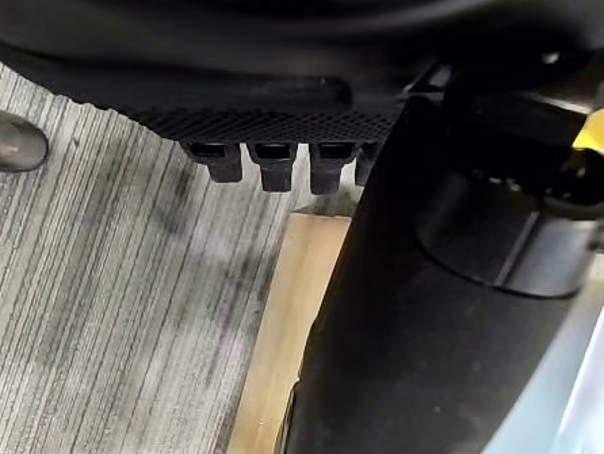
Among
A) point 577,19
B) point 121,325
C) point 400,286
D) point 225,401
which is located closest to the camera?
point 577,19

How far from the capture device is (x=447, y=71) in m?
0.058

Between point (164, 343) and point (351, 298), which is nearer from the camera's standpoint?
point (351, 298)

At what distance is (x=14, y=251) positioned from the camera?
0.491 m

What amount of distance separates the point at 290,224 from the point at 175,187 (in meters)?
0.180

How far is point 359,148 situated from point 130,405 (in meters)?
0.560

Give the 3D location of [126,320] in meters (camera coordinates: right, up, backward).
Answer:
(-0.231, -0.124, -0.553)

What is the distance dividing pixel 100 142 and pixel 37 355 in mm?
271

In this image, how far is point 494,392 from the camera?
0.073 meters

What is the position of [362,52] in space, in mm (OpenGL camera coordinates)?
(8, 23, -55)

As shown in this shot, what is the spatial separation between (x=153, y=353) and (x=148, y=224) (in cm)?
17.9

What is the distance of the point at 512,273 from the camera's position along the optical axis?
0.202 ft

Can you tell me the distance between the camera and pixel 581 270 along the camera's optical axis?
0.203 ft

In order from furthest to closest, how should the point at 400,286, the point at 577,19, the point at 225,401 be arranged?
the point at 225,401 > the point at 400,286 > the point at 577,19

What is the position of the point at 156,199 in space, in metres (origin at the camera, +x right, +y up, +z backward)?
(-0.191, 0.035, -0.546)

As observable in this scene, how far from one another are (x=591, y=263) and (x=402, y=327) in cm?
3.1

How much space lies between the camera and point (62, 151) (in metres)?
0.495

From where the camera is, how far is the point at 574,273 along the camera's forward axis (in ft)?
0.203

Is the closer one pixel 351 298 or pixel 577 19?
pixel 577 19

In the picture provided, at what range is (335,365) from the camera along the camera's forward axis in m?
0.082

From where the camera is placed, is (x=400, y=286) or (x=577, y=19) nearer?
(x=577, y=19)

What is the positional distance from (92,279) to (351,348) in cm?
52.9

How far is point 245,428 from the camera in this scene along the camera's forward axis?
2.018 feet
